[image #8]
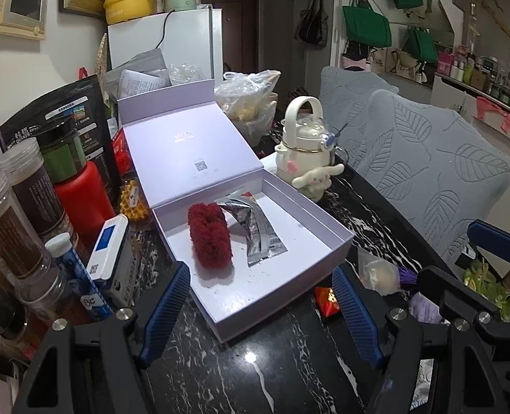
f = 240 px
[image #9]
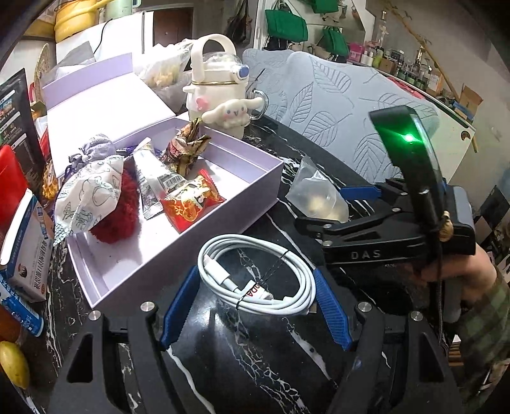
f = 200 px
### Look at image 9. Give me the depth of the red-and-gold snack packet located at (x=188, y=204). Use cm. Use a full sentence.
The distance between the lens and the red-and-gold snack packet located at (x=188, y=204) is 18.8 centimeters.

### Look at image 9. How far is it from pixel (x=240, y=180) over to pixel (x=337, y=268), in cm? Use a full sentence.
The vector from pixel (x=240, y=180) to pixel (x=337, y=268) has a length of 16.6 centimeters.

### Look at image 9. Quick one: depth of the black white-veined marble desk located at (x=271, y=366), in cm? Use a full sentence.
The camera sees the black white-veined marble desk located at (x=271, y=366) at a depth of 12.1 centimeters.

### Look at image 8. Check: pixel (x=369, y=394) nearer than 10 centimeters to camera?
No.

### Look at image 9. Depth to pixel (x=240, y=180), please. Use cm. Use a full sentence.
The range from the camera to pixel (x=240, y=180) is 26.2 centimeters.

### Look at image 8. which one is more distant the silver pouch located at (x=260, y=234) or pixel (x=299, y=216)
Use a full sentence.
Of the silver pouch located at (x=260, y=234) and pixel (x=299, y=216), the camera is farther from pixel (x=299, y=216).

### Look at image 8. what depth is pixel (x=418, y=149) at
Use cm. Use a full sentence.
The distance between the camera and pixel (x=418, y=149) comes out to 49.3 centimeters.

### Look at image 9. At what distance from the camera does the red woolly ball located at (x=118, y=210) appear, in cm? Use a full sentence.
From where the picture was taken, the red woolly ball located at (x=118, y=210) is about 15.9 centimeters away.

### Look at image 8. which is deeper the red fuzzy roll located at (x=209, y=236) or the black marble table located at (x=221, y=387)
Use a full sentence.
Of the two, the red fuzzy roll located at (x=209, y=236) and the black marble table located at (x=221, y=387), the farther is the red fuzzy roll.

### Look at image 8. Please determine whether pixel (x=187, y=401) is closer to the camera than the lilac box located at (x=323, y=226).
Yes.

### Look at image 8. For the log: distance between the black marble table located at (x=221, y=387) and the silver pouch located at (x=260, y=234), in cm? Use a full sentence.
A straight line from the black marble table located at (x=221, y=387) to the silver pouch located at (x=260, y=234) would be 21.9 centimeters long.

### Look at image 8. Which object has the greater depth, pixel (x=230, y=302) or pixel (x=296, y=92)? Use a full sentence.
Out of pixel (x=230, y=302) and pixel (x=296, y=92), the one further from the camera is pixel (x=296, y=92).

